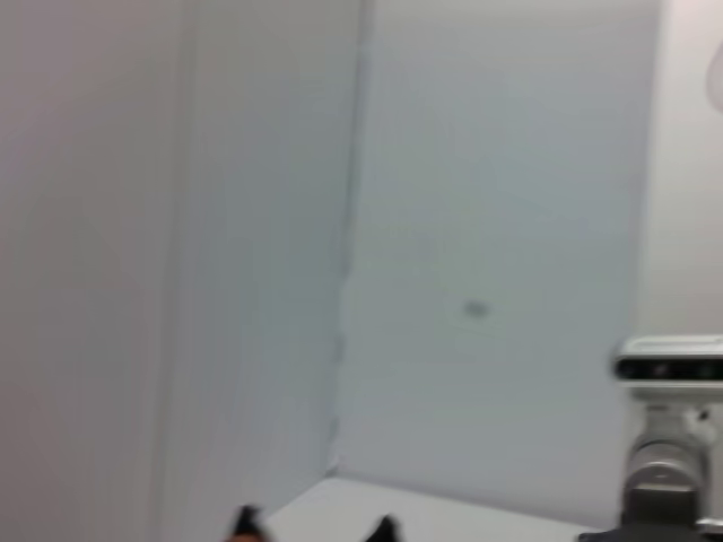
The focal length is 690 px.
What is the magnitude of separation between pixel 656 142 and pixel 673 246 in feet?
0.423

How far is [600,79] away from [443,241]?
0.280 m

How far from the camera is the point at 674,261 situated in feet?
2.795

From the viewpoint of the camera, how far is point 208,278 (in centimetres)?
70.4

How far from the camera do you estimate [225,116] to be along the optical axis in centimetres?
70.6

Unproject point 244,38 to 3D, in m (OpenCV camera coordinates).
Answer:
(-0.114, -0.247, 0.725)

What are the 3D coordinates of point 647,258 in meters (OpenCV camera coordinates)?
(0.364, -0.020, 0.861)

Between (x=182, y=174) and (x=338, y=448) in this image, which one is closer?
(x=182, y=174)

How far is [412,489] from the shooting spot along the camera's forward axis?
38.34 inches

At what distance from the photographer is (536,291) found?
35.69 inches

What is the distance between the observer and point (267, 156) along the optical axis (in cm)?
78.9

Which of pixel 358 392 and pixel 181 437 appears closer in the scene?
pixel 181 437

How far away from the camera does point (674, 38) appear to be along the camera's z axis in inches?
32.90

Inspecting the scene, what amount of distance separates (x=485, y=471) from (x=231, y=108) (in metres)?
0.581

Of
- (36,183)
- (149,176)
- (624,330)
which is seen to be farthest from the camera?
(624,330)

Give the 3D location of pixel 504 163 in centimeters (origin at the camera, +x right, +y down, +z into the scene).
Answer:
(19.7, -14.6, 90.5)

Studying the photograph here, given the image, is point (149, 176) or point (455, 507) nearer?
point (149, 176)

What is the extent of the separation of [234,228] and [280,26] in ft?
0.800

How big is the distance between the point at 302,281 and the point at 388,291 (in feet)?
0.446

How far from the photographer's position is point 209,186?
27.23 inches

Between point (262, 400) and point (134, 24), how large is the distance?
1.467 ft

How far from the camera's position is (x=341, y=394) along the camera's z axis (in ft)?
3.274

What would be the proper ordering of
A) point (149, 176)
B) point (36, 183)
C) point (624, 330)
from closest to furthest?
point (36, 183) < point (149, 176) < point (624, 330)
